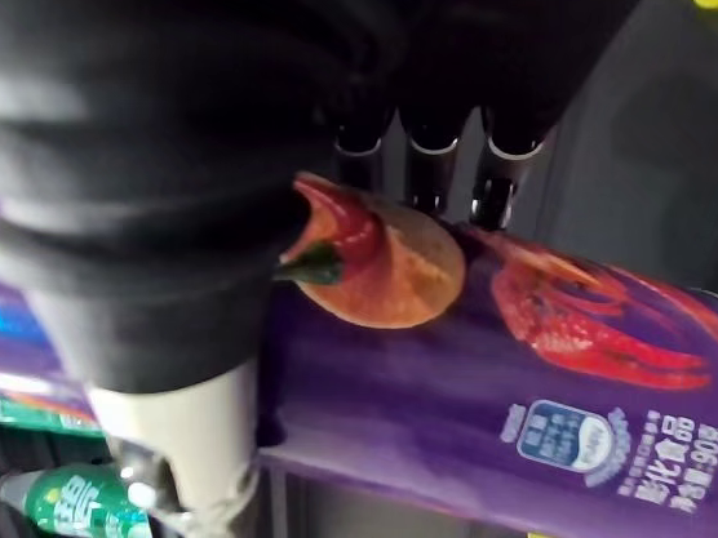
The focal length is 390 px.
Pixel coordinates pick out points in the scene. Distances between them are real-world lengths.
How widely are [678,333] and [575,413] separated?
0.121 feet

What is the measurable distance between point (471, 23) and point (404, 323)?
0.191 feet

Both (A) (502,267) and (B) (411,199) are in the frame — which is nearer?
(A) (502,267)

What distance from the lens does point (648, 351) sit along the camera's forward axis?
0.297 feet

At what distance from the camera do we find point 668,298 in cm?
10.4

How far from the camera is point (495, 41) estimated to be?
6.9cm

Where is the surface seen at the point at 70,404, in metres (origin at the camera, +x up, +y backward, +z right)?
(-0.032, -0.090, -0.067)

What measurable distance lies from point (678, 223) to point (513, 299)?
0.386m

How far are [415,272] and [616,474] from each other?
6.2 cm

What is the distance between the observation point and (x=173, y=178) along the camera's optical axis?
46 mm

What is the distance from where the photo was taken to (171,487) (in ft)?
0.236

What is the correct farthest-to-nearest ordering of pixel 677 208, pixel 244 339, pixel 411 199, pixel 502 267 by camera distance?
pixel 677 208
pixel 411 199
pixel 502 267
pixel 244 339

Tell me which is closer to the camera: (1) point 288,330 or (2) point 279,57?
(2) point 279,57

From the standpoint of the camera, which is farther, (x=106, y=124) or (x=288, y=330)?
(x=288, y=330)

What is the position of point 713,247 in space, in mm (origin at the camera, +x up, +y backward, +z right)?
(21, -370, 338)

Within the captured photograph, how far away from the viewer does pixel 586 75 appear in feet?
0.277

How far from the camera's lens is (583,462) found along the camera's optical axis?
0.272 feet

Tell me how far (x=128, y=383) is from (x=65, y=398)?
4.3 cm

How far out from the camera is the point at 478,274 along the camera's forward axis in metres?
0.095

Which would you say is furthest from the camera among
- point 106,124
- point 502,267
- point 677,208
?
point 677,208

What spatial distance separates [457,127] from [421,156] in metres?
0.018

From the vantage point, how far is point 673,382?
0.087 m

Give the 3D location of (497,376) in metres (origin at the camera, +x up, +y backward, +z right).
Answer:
(-0.024, -0.087, 0.031)
